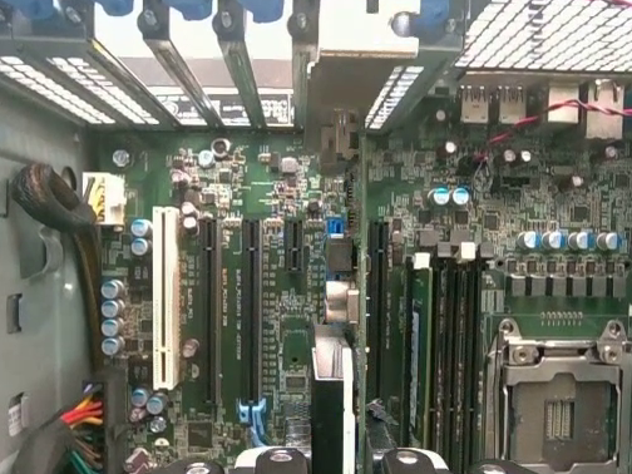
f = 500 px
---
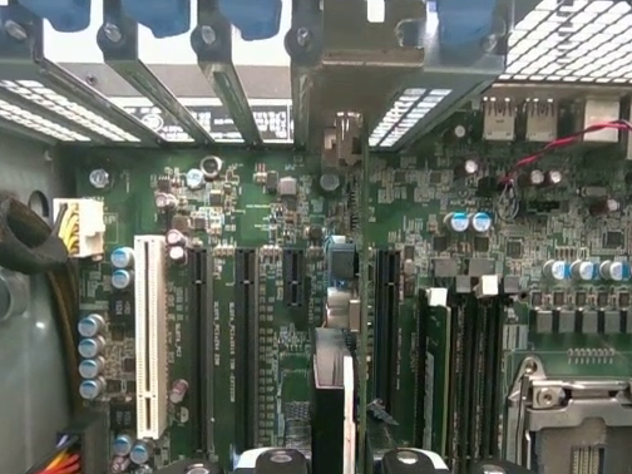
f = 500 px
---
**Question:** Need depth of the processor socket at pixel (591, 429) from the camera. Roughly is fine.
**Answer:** ~22 cm.

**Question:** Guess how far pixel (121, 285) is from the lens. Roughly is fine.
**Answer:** ~21 cm.

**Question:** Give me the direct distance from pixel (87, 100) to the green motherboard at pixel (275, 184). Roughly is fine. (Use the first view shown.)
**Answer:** ~9 cm.

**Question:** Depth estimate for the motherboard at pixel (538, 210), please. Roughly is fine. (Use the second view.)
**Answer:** ~21 cm.

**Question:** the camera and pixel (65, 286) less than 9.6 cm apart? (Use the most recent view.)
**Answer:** No.

